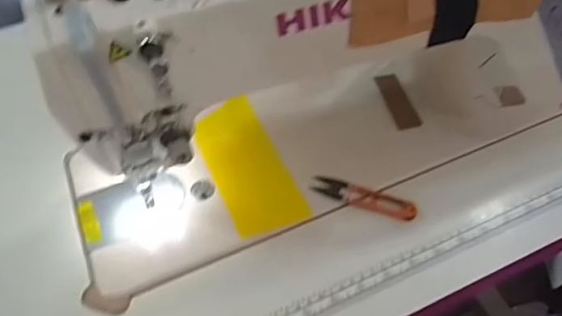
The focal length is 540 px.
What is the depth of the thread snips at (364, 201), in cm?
50.5
